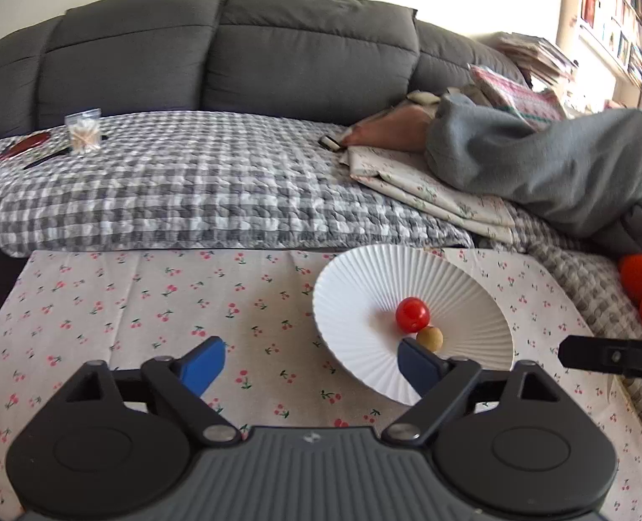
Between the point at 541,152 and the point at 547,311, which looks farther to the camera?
the point at 541,152

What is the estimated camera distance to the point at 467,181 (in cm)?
52.0

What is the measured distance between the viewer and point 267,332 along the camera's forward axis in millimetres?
294

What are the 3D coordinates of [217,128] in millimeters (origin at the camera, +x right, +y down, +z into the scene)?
(-223, -288, 612)

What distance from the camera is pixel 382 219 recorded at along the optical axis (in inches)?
17.04

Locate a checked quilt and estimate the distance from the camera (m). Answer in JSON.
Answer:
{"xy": [189, 187], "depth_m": 0.380}

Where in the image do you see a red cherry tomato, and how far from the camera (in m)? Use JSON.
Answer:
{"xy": [412, 314], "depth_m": 0.304}

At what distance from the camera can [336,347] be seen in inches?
9.78

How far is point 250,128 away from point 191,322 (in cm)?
50.4

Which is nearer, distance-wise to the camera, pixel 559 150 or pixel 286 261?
pixel 286 261

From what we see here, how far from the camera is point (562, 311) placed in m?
0.363

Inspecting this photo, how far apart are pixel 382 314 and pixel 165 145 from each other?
44.7 cm

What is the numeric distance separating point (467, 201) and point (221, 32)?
2.602 ft

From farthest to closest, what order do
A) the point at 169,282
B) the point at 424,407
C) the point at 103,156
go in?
1. the point at 103,156
2. the point at 169,282
3. the point at 424,407

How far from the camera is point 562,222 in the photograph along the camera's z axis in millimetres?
493

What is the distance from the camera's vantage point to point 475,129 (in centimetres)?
50.5

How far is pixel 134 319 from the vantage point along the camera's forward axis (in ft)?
0.902

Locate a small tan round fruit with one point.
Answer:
[430, 338]

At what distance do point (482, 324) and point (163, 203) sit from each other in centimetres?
41.1

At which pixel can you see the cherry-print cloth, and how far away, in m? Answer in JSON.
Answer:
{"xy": [148, 305], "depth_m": 0.293}

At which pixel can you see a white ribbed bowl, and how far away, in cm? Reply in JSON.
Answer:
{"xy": [357, 288], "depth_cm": 33.2}

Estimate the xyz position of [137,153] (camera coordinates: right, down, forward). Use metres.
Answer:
(-0.300, -0.179, 0.429)
